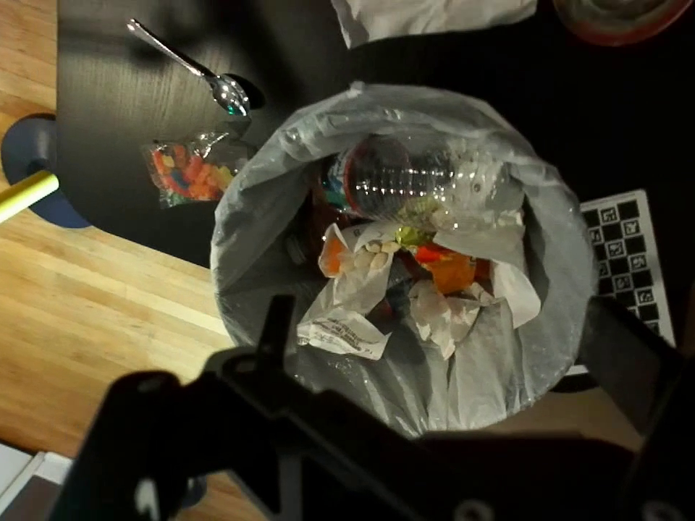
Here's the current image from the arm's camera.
Say which is nearer to the lens: pixel (103, 308) or pixel (83, 419).
pixel (103, 308)
Distance of pixel (83, 419) relative to pixel (420, 82) in inches? Round it.
approximately 91 inches
Distance from camera: which is greater, pixel (246, 196) or pixel (420, 82)?
pixel (420, 82)
I'd like the distance from the camera to pixel (662, 303). [inches] Round it.
approximately 24 inches
